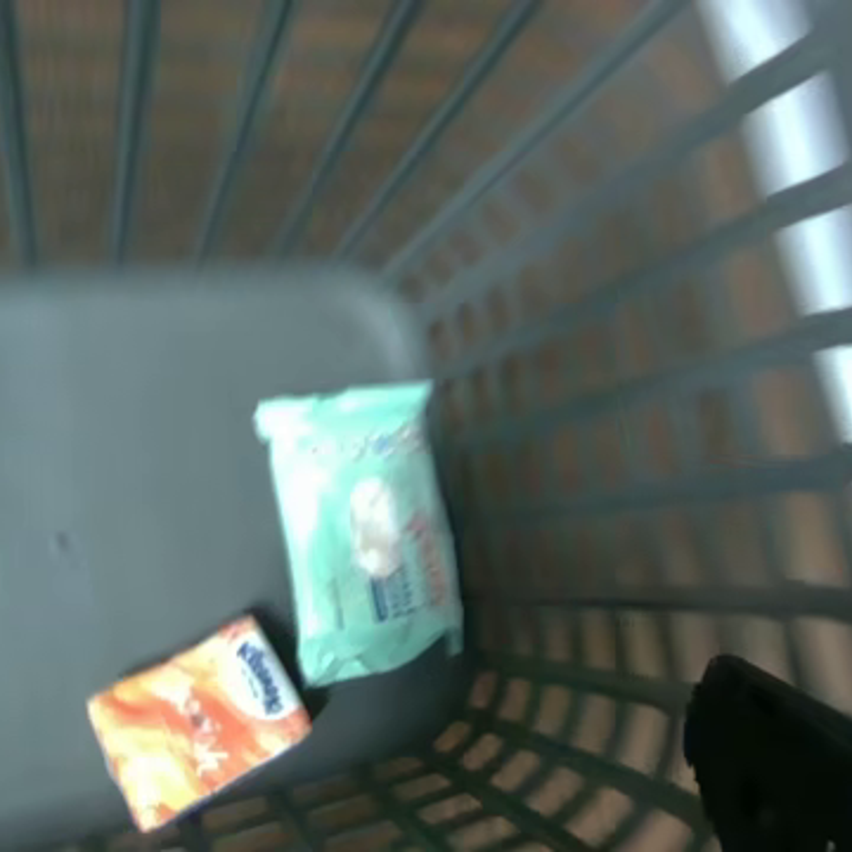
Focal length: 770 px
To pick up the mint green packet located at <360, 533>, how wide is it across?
approx. 78 mm

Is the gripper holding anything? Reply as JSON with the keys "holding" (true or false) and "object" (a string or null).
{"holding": false, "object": null}

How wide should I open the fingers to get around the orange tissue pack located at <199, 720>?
approx. 57 mm

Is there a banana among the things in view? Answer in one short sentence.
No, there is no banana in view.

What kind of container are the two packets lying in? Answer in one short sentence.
The two packets are lying in a grey plastic basket with slatted sides.

